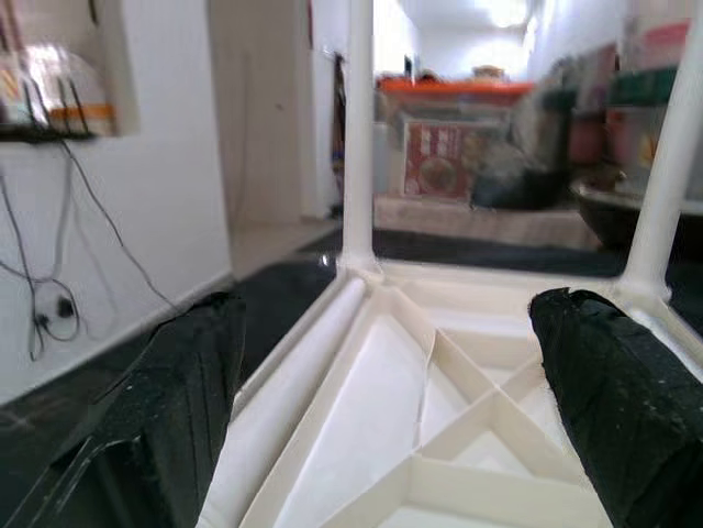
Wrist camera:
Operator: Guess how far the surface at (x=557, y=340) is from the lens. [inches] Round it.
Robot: 4 inches
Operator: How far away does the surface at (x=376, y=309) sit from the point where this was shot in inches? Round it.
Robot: 18 inches
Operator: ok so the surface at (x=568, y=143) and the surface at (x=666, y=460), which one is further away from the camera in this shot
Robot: the surface at (x=568, y=143)
